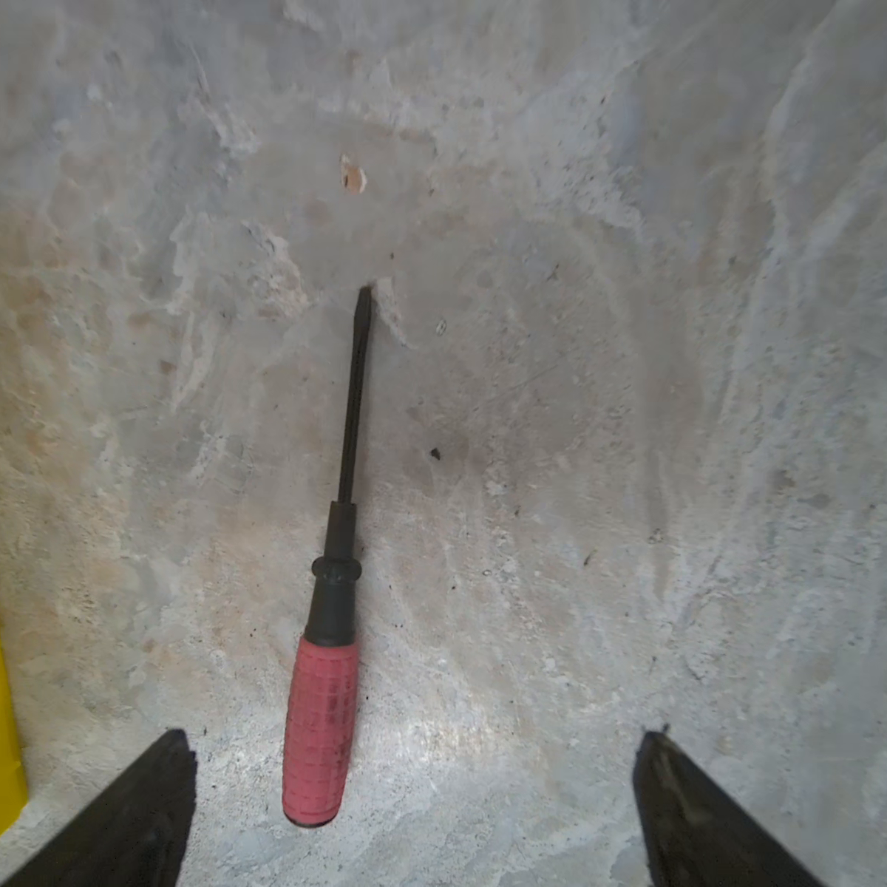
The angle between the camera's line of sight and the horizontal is 88 deg.
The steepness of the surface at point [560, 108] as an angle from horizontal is 0 deg.
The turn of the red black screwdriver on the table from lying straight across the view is 81 deg.
